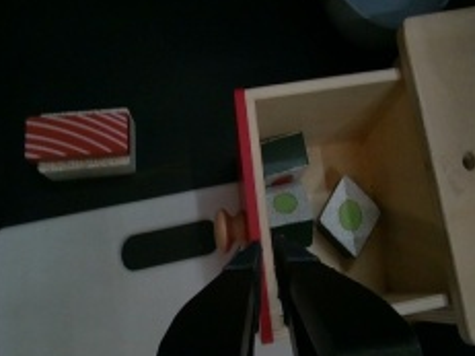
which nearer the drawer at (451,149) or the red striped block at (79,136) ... drawer
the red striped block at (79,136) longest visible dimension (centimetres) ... 7.5
